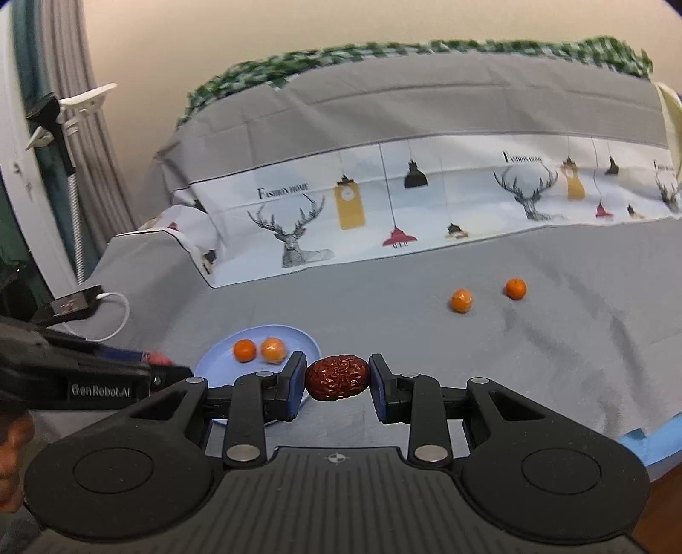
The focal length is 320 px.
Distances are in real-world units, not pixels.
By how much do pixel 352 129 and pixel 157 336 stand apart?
61.4 centimetres

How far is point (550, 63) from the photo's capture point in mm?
563

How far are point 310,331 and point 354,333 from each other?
0.248 ft

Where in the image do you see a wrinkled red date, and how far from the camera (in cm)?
[336, 377], 12.6 cm

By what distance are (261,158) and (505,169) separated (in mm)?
610

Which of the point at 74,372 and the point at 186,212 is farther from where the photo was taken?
the point at 186,212

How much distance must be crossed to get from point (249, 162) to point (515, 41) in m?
0.851

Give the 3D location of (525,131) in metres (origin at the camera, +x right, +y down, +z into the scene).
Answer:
(0.472, -0.392, 0.633)

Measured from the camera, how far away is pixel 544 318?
428mm

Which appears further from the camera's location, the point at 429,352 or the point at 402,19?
the point at 402,19

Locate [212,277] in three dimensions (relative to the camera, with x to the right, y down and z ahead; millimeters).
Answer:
(-299, -22, 720)

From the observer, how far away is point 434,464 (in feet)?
0.179

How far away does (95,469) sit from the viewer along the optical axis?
4.1 centimetres

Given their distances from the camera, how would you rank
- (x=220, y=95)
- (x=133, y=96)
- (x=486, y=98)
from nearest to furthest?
(x=486, y=98) → (x=220, y=95) → (x=133, y=96)

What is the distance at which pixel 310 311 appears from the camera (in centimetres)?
57.6

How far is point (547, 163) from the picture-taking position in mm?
648

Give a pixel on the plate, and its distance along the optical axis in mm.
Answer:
(218, 362), 481 mm

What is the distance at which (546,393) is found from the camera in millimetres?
323

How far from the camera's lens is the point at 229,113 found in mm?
712
